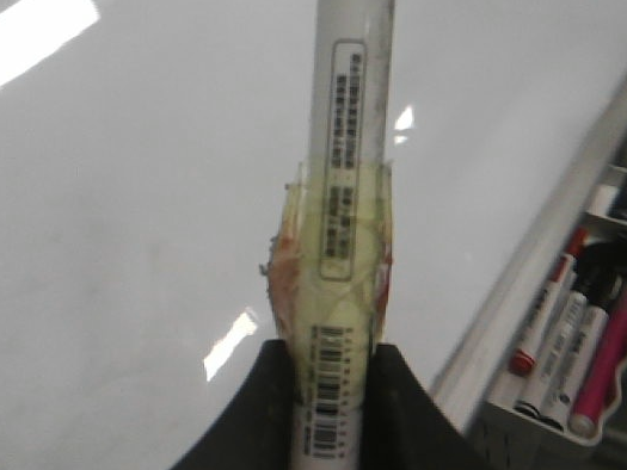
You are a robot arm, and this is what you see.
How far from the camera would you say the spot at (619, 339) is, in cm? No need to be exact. 39
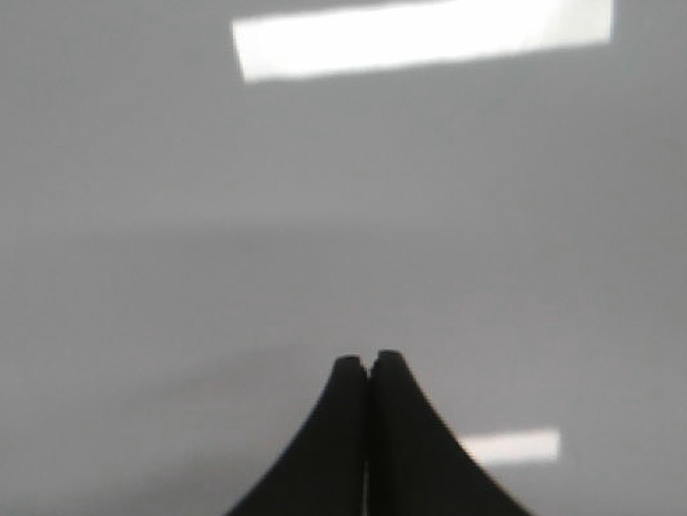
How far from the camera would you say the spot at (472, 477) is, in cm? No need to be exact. 8
